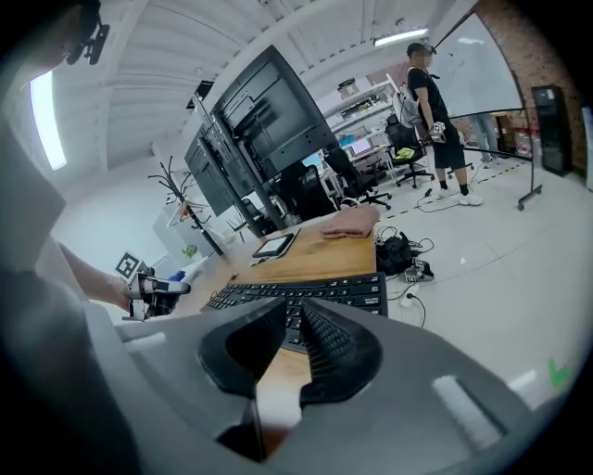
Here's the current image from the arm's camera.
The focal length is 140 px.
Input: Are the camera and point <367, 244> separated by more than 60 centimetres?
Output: No.
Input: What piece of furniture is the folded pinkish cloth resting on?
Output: the wooden desk
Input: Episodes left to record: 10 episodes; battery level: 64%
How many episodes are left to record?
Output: There are 10 episodes left to record.
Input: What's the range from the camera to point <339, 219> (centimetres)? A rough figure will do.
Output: 41 centimetres.
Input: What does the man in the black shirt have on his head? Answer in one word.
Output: Cap
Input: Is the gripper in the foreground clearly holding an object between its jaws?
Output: No, it is not clearly holding anything, and its open jaws are over the desk by the keyboard.
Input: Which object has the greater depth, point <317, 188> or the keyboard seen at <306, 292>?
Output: Point <317, 188>.
